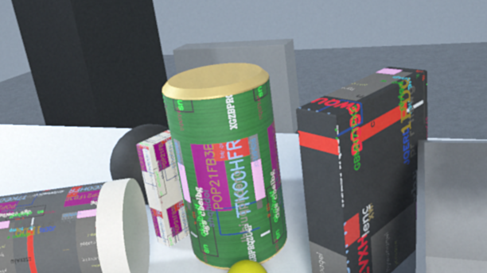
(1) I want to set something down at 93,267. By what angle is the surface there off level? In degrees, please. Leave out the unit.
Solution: 90
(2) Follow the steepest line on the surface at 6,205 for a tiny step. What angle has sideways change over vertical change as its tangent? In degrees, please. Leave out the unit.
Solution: 81
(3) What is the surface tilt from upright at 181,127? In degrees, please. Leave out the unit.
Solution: 0
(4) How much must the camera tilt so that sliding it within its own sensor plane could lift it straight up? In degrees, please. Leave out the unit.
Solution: 21
